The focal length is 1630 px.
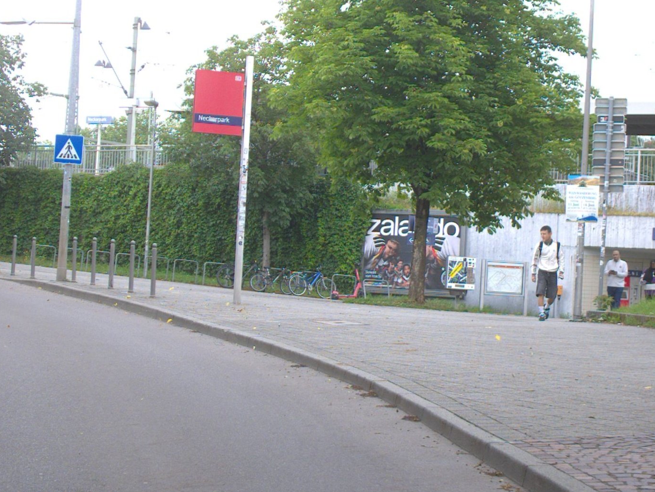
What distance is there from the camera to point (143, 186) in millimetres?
60662

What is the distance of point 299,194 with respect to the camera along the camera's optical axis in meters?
55.3

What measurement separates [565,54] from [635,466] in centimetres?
3253

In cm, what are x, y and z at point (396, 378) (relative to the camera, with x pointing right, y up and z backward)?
(63, -119, -1483)

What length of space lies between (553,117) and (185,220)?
24.6 m

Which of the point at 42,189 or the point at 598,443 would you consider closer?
the point at 598,443

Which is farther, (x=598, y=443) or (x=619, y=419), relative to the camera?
(x=619, y=419)

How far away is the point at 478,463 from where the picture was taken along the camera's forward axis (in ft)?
34.6

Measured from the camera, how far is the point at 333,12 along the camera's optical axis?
122 ft

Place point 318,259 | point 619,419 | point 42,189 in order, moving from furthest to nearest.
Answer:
point 42,189 > point 318,259 > point 619,419

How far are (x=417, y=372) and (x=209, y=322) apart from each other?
701cm

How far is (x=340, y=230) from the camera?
184 feet

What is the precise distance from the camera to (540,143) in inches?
1475

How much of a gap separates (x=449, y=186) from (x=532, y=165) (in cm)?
247

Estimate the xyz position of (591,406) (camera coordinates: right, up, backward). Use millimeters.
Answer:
(2083, -1258, -12903)

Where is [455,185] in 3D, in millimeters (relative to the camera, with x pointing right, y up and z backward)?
(2930, 1369, -37301)

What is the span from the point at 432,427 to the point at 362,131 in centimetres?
2398

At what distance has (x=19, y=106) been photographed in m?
60.9

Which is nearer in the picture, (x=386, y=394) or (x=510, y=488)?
(x=510, y=488)

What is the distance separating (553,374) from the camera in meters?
15.6

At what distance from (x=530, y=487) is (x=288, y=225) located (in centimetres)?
4693

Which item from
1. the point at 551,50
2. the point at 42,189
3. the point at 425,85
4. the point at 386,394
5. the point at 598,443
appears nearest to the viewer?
the point at 598,443

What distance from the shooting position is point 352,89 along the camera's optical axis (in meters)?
35.9
